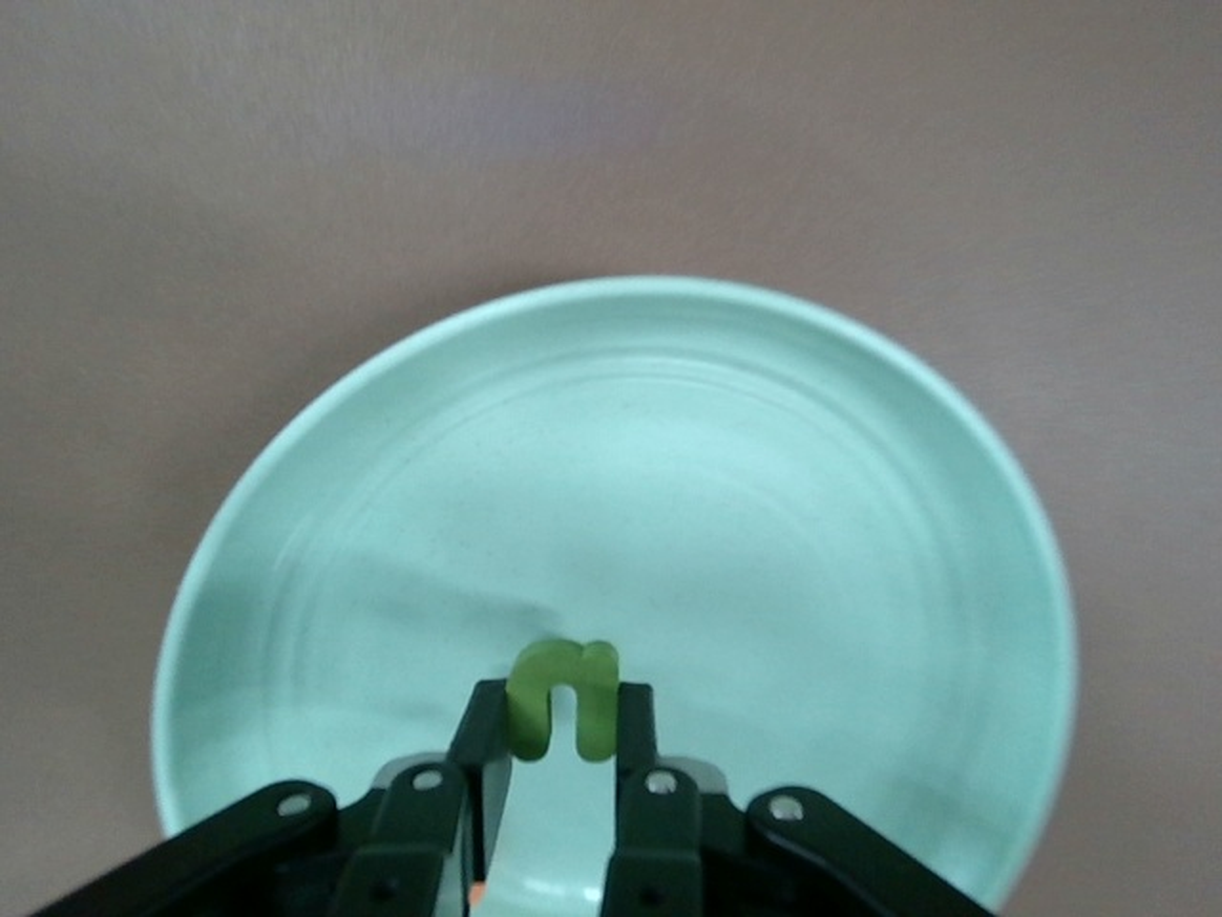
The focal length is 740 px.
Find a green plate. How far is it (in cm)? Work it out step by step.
Position in the image: (701, 476)
Endpoints: (207, 535), (1069, 612)
Apparent size = sqrt((1069 - 207)^2 + (612 - 535)^2) = 865 px
Physical size: about 18.0 cm
Depth = focal length * physical size / apparent size = 740 * 18.0 / 865 = 15.4 cm
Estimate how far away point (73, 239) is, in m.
0.148
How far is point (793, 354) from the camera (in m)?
0.153
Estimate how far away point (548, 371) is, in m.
0.155
